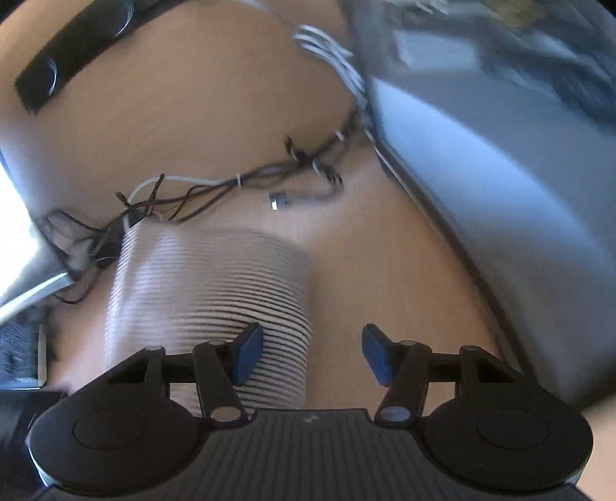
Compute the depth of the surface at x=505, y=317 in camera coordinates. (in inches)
It's roughly 6.7in from the lens.

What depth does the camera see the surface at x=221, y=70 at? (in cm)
Estimated at 30.4cm.

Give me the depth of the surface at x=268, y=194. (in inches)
Approximately 15.9in.

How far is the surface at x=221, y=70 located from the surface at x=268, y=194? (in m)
0.185m or so.

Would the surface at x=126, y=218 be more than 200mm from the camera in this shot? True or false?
True

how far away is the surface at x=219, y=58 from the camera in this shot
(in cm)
Estimated at 29.1cm.

